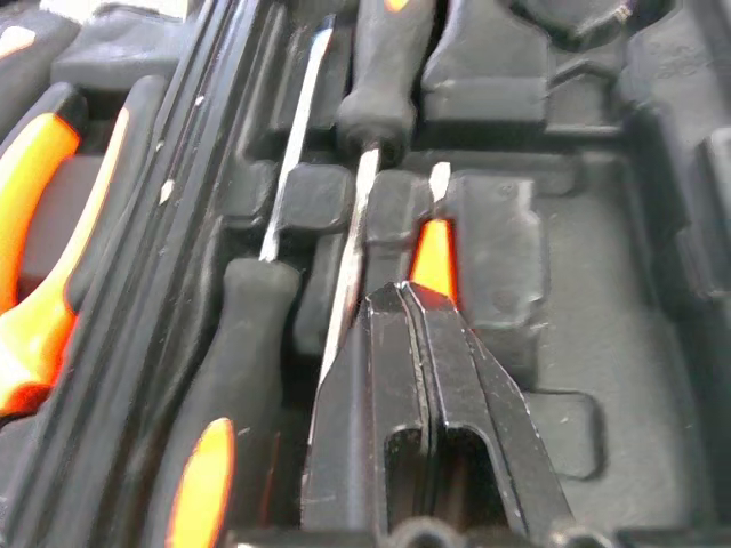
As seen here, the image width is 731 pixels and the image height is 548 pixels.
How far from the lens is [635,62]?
124 millimetres

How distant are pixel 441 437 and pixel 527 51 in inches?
4.54

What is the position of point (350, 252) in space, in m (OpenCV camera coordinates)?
(-0.004, -0.005, 0.115)

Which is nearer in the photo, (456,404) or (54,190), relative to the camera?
(456,404)

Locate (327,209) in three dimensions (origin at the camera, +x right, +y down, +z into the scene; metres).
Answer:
(-0.010, -0.017, 0.117)

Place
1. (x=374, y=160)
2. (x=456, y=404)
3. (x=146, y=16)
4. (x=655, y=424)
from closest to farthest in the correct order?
(x=456, y=404) → (x=655, y=424) → (x=374, y=160) → (x=146, y=16)

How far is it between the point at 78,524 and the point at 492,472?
0.08m

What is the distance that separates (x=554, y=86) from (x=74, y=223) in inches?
5.82

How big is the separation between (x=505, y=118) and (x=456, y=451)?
0.10 metres

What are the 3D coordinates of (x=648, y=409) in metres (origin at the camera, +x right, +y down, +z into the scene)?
(0.066, 0.032, 0.104)

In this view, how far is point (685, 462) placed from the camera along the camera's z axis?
0.10 meters

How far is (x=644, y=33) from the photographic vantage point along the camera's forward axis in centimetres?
12.8

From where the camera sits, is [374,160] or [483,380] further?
[374,160]

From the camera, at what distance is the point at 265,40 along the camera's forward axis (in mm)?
147

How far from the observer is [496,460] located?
0.06 meters

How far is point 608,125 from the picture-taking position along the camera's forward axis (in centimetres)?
12.7

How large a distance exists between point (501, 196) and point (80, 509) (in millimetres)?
115

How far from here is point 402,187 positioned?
0.379ft

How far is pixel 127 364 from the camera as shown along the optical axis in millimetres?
100

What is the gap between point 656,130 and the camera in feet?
0.38

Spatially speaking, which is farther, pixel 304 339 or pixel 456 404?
pixel 304 339

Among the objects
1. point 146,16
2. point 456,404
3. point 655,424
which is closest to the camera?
point 456,404
